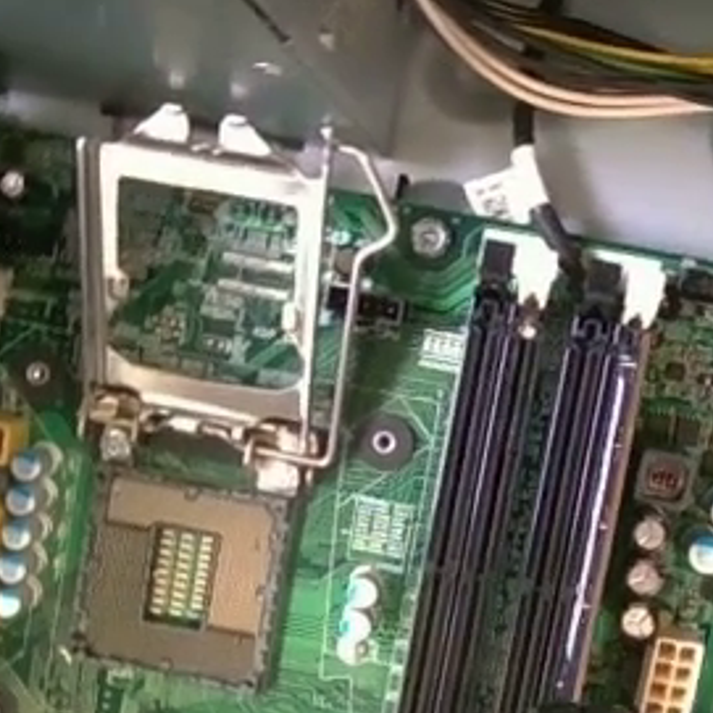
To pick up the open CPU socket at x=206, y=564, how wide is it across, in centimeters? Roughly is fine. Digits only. 4
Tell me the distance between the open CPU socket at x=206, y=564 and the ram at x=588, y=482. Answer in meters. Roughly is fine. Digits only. 0.08
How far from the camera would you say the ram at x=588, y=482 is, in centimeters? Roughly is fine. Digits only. 21
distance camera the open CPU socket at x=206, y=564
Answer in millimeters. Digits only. 222
